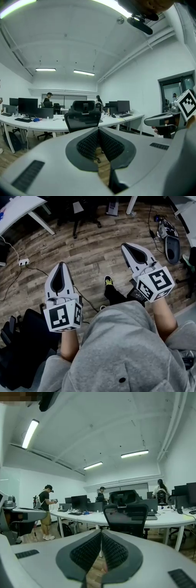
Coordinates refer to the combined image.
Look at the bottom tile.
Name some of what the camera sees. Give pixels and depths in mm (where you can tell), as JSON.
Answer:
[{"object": "standing person", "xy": [47, 510]}, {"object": "office chair", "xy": [128, 516], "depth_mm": 687}, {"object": "curved white table", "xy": [189, 515]}]

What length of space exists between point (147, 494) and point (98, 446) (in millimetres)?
3430

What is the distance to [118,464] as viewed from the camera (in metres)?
4.250

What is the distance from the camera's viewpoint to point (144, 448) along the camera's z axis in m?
2.922

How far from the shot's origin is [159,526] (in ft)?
1.917

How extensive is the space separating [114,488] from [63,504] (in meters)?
3.470

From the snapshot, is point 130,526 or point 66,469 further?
point 66,469

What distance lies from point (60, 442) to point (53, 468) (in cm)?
163.8

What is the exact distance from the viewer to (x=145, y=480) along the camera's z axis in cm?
359.9

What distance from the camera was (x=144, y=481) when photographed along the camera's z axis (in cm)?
371.3

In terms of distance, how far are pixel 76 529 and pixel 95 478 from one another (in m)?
3.796

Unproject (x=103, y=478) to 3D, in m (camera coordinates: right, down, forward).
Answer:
(0.382, -0.837, 4.804)

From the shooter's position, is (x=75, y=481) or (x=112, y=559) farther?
(x=75, y=481)

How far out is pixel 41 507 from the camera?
141.4 cm

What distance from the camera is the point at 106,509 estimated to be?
0.804 meters

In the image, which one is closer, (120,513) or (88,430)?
(120,513)

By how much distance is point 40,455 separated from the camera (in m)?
2.958

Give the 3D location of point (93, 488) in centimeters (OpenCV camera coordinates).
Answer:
(-35.0, -10.6, 525.5)
